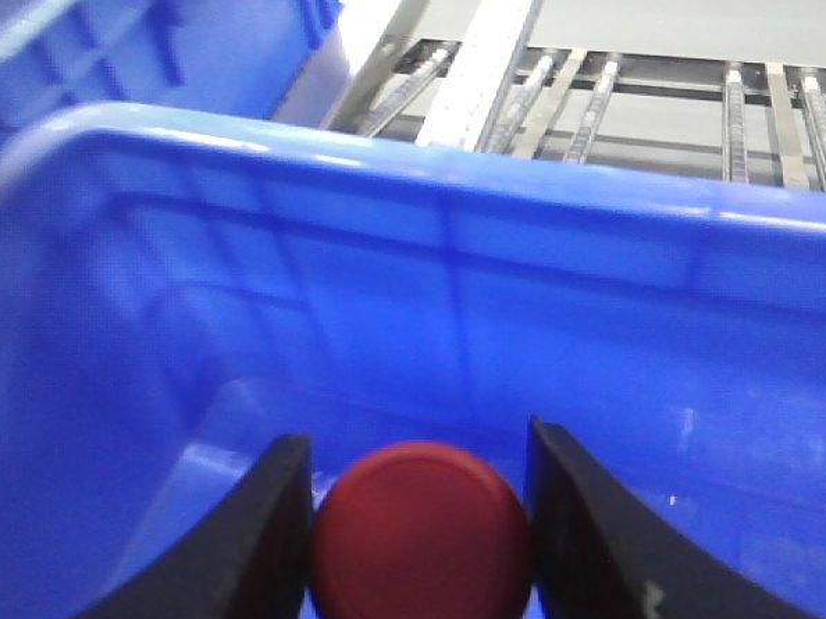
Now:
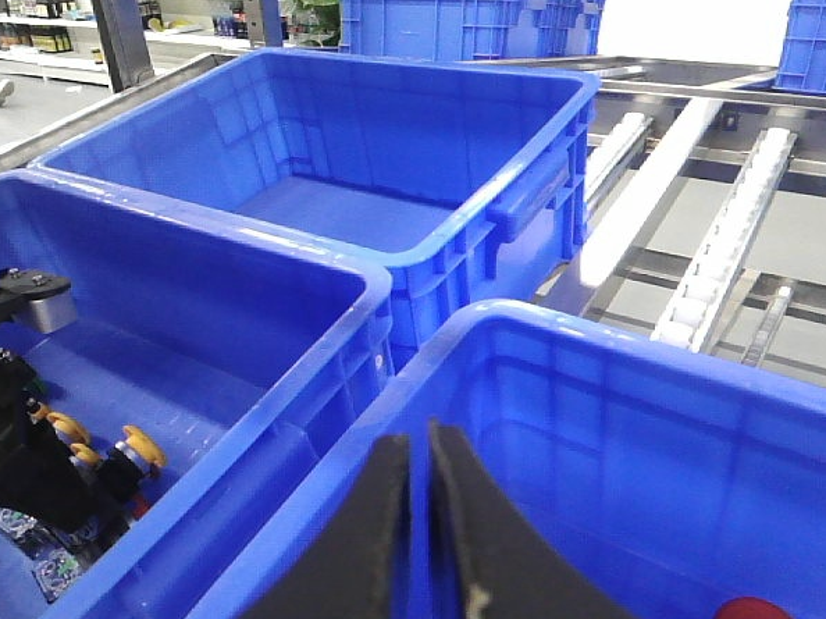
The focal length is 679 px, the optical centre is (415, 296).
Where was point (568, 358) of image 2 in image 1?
[208, 180]
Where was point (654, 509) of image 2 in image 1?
[391, 359]
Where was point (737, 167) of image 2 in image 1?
out of view
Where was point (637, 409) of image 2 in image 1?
[321, 238]
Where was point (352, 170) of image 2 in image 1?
out of view
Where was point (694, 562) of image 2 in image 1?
[453, 409]
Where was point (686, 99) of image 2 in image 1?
out of view
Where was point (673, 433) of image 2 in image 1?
[374, 262]
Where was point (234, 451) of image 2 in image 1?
out of view
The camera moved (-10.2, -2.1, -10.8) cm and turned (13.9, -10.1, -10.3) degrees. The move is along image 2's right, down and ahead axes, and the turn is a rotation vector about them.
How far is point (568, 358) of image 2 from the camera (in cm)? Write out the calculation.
In image 1: (208, 180)
Lens distortion: small
Corrected for the turn = (208, 180) rotated by (-13.9, 10.1, 10.3) degrees = (344, 324)
Parallax in x = 344 - 568 = -224 px
Pixels from centre = 344 - 415 = -71 px
Depth = (focal length * move right - pixels from centre * move ahead) / parallax = (679 * (-10.2) - (-71) * (-10.8)) / (-224) = (-6925.8 - 766.8) / (-224) = -7692.6 / (-224) = 34.3 cm
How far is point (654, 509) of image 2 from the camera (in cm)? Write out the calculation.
In image 1: (391, 359)
Lens distortion: small
Corrected for the turn = (391, 359) rotated by (-13.9, 10.1, 10.3) degrees = (486, 539)
Parallax in x = 486 - 654 = -168 px
Pixels from centre = 486 - 415 = 71 px
Depth = (focal length * move right - pixels from centre * move ahead) / parallax = (679 * (-10.2) - 71 * (-10.8)) / (-168) = (-6925.8 - (-766.8)) / (-168) = -6159 / (-168) = 36.7 cm
